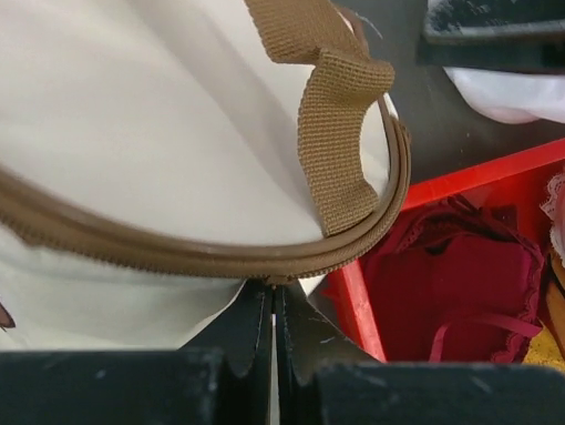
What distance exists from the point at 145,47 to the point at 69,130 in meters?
0.04

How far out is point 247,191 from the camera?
13.1 cm

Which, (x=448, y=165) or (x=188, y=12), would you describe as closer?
(x=188, y=12)

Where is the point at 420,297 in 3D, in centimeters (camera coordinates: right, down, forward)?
(9.5, 5.9, 30.0)

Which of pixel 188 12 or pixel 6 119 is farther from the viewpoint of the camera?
pixel 188 12

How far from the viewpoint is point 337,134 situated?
130mm

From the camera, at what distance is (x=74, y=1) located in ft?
0.43

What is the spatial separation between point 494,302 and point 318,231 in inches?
7.42

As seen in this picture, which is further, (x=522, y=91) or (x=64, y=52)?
(x=522, y=91)

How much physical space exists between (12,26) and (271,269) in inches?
4.01

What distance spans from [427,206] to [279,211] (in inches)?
8.61

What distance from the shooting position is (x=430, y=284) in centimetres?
30.2

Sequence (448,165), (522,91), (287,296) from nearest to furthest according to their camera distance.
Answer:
(287,296) → (522,91) → (448,165)

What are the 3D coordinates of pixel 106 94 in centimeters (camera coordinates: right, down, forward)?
(-5.2, -3.5, 12.8)

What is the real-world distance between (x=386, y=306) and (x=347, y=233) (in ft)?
0.63

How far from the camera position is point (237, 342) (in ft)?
0.27

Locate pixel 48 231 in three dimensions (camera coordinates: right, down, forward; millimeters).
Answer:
(-58, 5, 105)

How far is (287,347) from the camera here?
8.0 centimetres

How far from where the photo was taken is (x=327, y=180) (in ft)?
0.43

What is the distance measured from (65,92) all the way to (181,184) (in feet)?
0.14

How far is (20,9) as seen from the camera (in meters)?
0.12

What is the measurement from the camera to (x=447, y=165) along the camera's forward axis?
37.3cm

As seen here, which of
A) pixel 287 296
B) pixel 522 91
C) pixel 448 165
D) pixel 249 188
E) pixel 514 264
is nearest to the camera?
pixel 287 296
